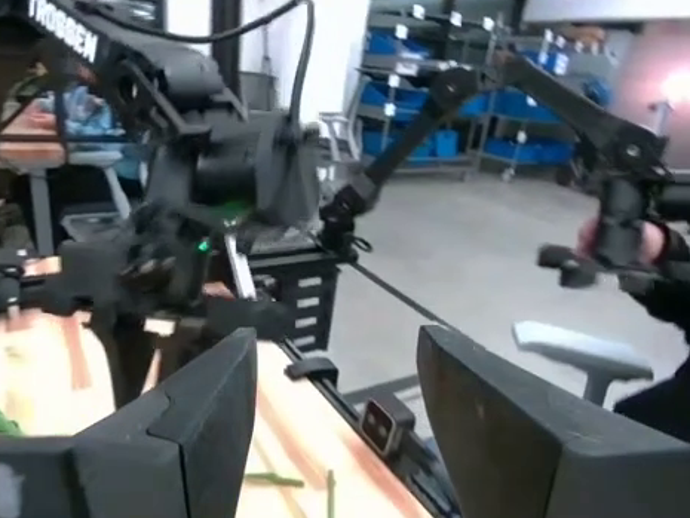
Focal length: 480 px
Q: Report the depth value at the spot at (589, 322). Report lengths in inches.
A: about 112.1 in
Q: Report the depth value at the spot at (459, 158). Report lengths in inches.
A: about 229.8 in
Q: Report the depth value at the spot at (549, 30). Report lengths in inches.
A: about 228.6 in
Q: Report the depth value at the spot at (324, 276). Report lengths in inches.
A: about 35.7 in
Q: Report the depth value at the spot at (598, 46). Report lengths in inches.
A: about 220.3 in
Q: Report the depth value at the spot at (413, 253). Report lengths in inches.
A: about 141.2 in
